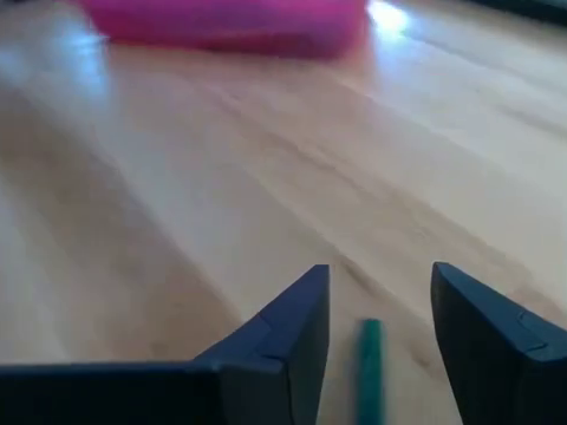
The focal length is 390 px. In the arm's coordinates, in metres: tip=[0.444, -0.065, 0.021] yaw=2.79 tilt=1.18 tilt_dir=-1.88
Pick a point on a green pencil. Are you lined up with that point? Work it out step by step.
Green pencil: pixel (371, 405)
Going straight down, the gripper lands at: (380, 332)
Gap right in the image ~ -0.004 m
Gap up in the image ~ -0.023 m
Image right, in the arm's axes = (cos(yaw), sin(yaw)) = (cos(2.79), sin(2.79)) = (-0.939, 0.344)
Image up, in the arm's axes = (-sin(yaw), cos(yaw)) = (-0.344, -0.939)
Move = gap right * image right + gap up * image up = -0.004 * (-0.939, 0.344) + (-0.023) * (-0.344, -0.939) = (0.012, 0.020) m
Goal = tip + move = (0.444, -0.065) + (0.012, 0.020) = (0.456, -0.045) m
Length of the move = sqrt(0.012**2 + 0.020**2) = 0.023 m
Lined up (within 0.02 m)? 0.023 >= 0.02, so no
